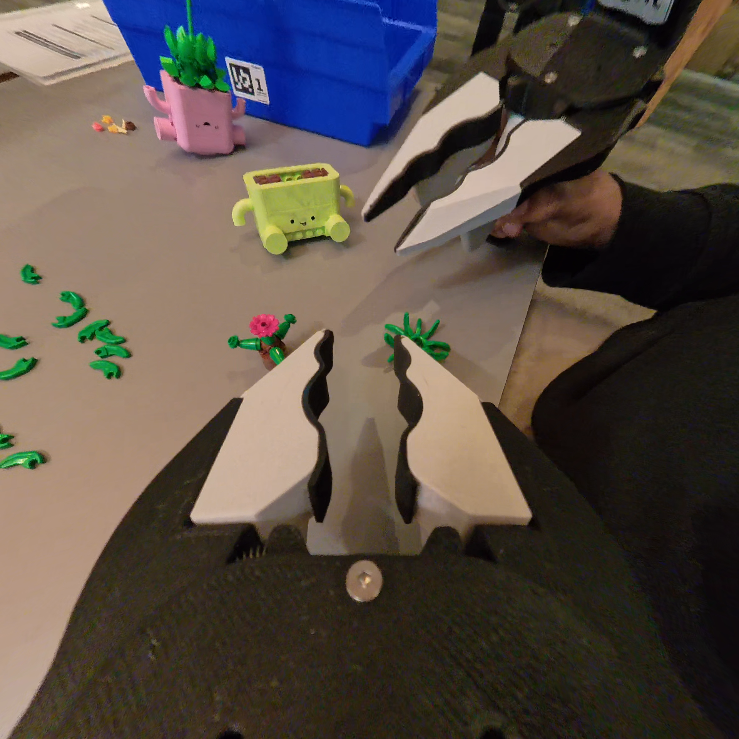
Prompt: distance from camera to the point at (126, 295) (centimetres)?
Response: 20.9

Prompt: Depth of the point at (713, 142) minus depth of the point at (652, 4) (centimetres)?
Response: 185.7

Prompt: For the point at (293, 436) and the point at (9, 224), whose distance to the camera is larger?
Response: point at (9, 224)

